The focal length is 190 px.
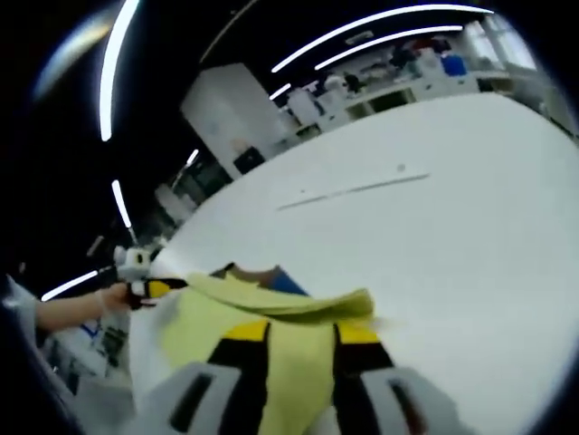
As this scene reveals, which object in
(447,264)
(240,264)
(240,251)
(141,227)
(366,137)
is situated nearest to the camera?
(447,264)

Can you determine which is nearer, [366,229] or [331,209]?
[366,229]

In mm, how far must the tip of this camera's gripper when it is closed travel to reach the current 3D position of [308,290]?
62

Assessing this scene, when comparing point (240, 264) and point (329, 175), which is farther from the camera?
point (329, 175)

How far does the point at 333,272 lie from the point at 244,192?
2.292ft

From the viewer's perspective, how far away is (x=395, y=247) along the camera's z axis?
0.17m

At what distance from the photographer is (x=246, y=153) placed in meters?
2.40

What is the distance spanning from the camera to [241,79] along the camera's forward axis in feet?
7.34

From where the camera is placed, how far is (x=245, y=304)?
7.93 inches

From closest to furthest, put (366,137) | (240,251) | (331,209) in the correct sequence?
(331,209), (240,251), (366,137)

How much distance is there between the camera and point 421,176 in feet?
0.70

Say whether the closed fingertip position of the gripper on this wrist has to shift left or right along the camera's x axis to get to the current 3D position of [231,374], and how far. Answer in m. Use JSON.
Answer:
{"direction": "left", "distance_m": 0.039}

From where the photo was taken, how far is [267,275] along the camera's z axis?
0.23 m

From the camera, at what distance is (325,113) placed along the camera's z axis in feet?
6.10

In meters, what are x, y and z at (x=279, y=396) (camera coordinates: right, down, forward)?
(-0.015, 0.123, 0.106)

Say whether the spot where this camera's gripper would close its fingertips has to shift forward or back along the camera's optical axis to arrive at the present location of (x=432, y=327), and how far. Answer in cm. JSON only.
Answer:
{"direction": "back", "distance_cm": 3.3}

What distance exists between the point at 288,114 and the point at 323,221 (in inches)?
100.98

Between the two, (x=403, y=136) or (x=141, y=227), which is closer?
(x=403, y=136)

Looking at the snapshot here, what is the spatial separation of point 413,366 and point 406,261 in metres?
0.09

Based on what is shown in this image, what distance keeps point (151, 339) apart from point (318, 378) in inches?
17.64

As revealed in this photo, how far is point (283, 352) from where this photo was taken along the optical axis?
5.35 inches

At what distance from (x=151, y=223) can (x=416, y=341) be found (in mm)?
6193

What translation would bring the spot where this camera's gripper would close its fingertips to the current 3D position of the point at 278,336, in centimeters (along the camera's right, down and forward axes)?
(-2.9, 3.4, 2.3)

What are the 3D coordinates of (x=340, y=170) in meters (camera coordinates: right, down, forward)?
(0.089, -0.135, 0.375)

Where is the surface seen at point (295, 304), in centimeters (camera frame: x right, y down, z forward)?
(-0.2, 6.1, 16.0)

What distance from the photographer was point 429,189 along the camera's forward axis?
0.619 ft

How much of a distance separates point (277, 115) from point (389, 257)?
337.5 centimetres
